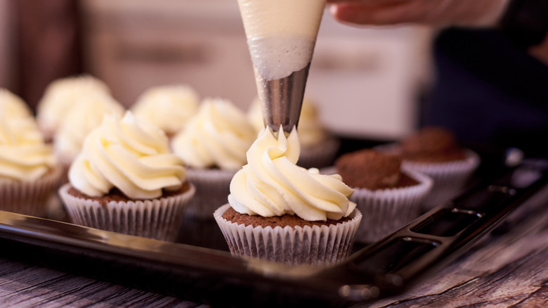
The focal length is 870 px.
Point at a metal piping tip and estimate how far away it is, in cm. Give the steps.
Pixel: (282, 99)
Endpoints: (273, 131), (294, 72)
Size in the image = √((294 − 273)² + (131 − 72)²) = 63 px
Actual size ≈ 3.0 cm
Distance from the camera = focal length × actual size / size in the image = 870 × 3.0 / 63 = 41.4 cm
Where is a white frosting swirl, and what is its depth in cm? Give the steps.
Pixel: (286, 183)
Endpoints: (242, 169), (355, 207)
Size in the image = √((355 − 242)² + (207 − 169)²) = 119 px
Actual size ≈ 5.7 cm
Distance from the camera = focal length × actual size / size in the image = 870 × 5.7 / 119 = 41.7 cm
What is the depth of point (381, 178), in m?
0.515
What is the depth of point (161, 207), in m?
0.476
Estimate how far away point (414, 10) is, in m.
0.585
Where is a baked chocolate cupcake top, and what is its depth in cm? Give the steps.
Pixel: (372, 170)
Endpoints: (335, 164), (416, 182)
Size in the image = √((416 − 335)² + (182 − 164)²) = 83 px
Actual size ≈ 5.0 cm
Distance from the camera = focal length × actual size / size in the image = 870 × 5.0 / 83 = 52.4 cm
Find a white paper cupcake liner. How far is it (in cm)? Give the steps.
Pixel: (291, 241)
Endpoints: (225, 238), (353, 242)
Size in the image = √((353 − 225)² + (242 − 238)²) = 128 px
Actual size ≈ 6.1 cm
Distance from the camera = focal length × actual size / size in the image = 870 × 6.1 / 128 = 41.5 cm
